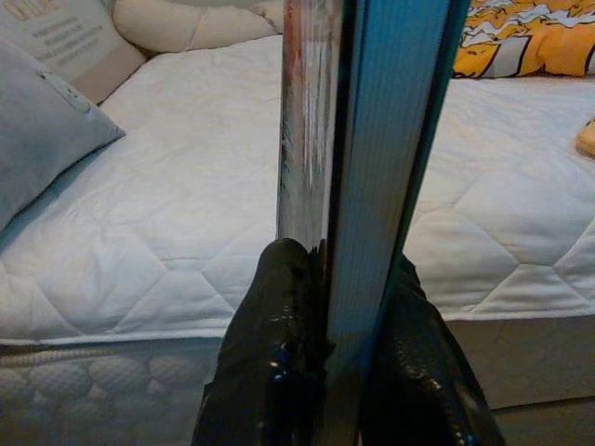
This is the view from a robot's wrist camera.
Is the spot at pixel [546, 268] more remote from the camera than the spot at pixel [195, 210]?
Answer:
No
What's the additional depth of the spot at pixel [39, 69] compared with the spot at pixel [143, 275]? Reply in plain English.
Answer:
Around 0.155 m, I think.
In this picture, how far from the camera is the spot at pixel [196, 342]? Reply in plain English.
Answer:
It's about 0.415 m away.
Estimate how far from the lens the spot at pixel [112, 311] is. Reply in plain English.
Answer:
Estimated at 0.417 m.
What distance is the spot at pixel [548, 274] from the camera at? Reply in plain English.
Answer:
It's roughly 0.418 m from the lens.
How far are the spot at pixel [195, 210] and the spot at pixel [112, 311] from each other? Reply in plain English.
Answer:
About 0.151 m.
